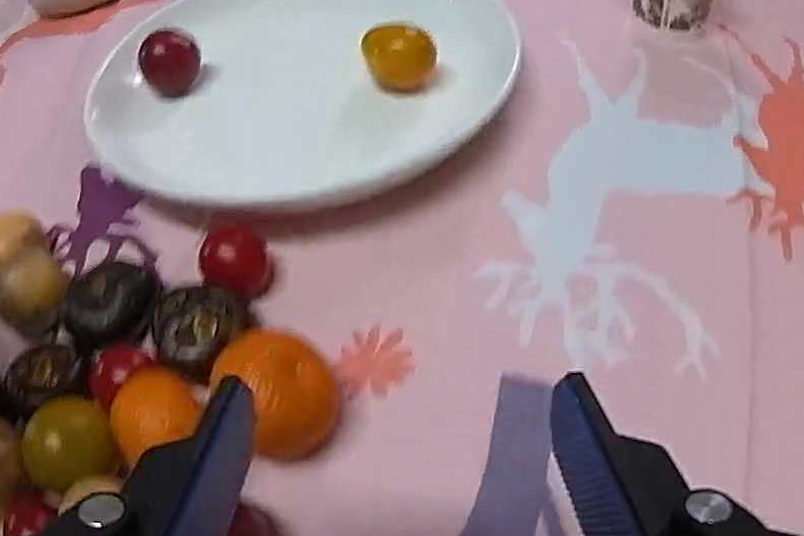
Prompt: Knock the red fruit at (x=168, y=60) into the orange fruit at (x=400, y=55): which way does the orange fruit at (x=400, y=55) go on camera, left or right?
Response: Right.

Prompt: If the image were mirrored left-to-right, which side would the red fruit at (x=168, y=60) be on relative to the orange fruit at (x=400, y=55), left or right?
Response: Right.

